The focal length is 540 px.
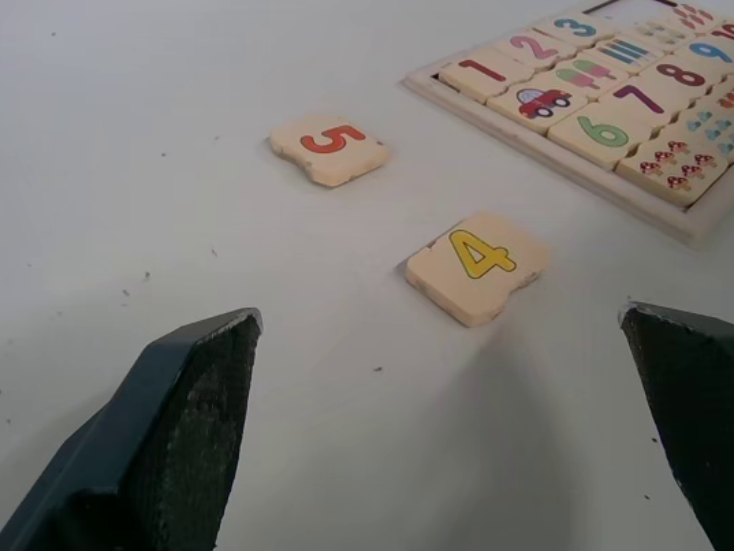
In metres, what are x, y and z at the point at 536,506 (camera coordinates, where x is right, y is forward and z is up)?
(0.034, 0.106, -0.046)

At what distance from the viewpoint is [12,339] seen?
12.7 centimetres

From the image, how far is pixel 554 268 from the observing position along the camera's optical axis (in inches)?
5.96

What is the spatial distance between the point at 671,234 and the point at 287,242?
0.388 ft

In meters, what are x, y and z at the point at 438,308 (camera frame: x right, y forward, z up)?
(0.018, 0.139, -0.009)

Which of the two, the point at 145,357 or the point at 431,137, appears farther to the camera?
the point at 431,137

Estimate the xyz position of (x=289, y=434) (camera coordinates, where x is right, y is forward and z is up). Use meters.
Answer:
(-0.016, 0.114, -0.033)

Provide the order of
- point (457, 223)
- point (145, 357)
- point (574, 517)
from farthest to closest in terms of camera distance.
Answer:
point (457, 223)
point (574, 517)
point (145, 357)

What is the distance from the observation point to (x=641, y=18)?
28.3 centimetres

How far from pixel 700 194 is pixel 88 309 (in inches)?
7.41

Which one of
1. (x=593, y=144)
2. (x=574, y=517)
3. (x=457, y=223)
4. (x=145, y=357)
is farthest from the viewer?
(x=593, y=144)

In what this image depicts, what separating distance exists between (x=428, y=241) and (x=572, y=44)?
5.99 inches

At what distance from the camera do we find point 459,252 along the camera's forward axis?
0.15m

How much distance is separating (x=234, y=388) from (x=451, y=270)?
2.98 inches

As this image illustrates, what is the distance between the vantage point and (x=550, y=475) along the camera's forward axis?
4.33 inches

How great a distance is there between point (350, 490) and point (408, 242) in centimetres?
7.4

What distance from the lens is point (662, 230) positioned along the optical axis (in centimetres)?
16.5

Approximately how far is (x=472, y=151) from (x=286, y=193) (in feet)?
0.22

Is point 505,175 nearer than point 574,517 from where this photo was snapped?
No

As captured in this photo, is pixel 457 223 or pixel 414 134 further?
pixel 414 134

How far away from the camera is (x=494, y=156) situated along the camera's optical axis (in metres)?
0.19

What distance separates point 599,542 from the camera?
0.10 metres

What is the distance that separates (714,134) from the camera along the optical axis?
0.20 m
